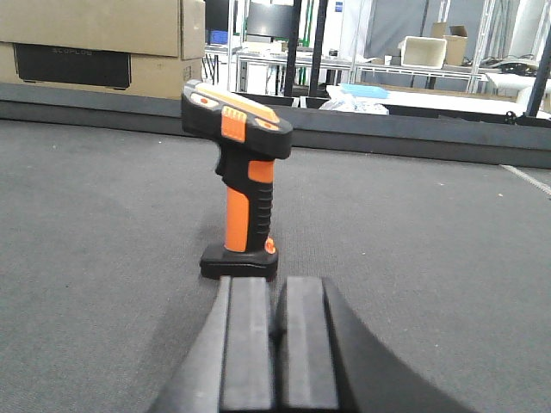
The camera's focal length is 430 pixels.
depth check: the upright scanner gun seen at (244, 198) beyond the spot at (51, 161)? Yes or no? no
Does the spot at (512, 227) or the spot at (191, 29) sit farther from the camera? spot at (191, 29)
is the spot at (474, 159) nearer to camera compared to the spot at (297, 363)
Yes or no? no
Quick one: depth of the spot at (537, 324)? I need it in centimetres. 39.7
